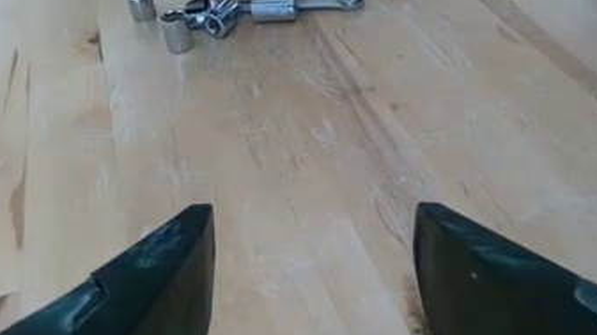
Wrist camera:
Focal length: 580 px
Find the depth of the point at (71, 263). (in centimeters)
23.0
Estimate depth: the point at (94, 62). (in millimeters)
330
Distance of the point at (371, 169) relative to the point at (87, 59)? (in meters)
0.188
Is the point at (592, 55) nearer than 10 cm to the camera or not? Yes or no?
No.
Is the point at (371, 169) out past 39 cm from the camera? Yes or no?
No.
